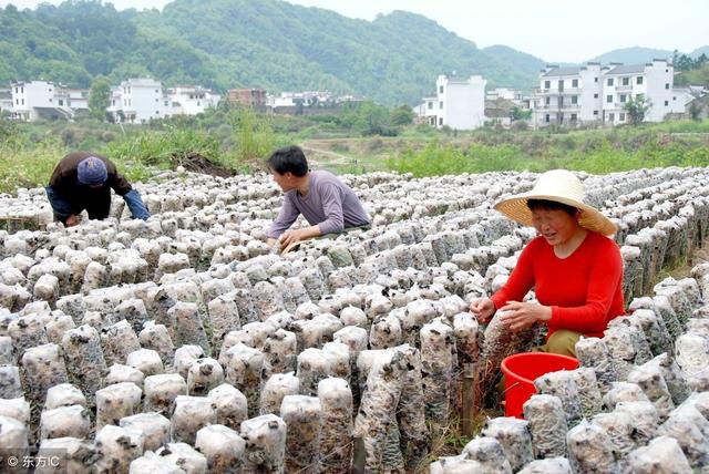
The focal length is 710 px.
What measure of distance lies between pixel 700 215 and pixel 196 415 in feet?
22.4

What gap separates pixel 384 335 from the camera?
10.1 feet

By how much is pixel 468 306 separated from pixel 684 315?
3.61 feet

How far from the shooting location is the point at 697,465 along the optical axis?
1.99 m

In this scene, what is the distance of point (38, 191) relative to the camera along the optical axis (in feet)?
27.7

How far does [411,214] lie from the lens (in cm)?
704

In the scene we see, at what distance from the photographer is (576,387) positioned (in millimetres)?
2584

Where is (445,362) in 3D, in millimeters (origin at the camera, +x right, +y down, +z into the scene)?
(383, 527, 2990)

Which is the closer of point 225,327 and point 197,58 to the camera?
point 225,327

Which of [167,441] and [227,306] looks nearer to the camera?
[167,441]

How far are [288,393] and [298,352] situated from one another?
1.92 ft

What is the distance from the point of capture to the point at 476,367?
3264 mm

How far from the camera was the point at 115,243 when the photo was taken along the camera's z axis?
4914 mm

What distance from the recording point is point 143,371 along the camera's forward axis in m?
2.72

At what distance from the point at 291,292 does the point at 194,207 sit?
366cm

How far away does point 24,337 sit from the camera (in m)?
2.99

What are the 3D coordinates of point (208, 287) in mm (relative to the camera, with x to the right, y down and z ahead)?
(-751, 260, 3676)

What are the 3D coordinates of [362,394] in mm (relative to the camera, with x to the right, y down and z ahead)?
(32, 613, 2768)

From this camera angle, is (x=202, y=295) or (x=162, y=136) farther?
(x=162, y=136)

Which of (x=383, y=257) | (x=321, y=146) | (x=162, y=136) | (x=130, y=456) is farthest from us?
(x=321, y=146)

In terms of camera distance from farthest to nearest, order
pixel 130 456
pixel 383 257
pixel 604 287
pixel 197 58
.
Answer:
pixel 197 58, pixel 383 257, pixel 604 287, pixel 130 456

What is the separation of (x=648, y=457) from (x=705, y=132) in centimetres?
3643

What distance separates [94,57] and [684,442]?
66.6m
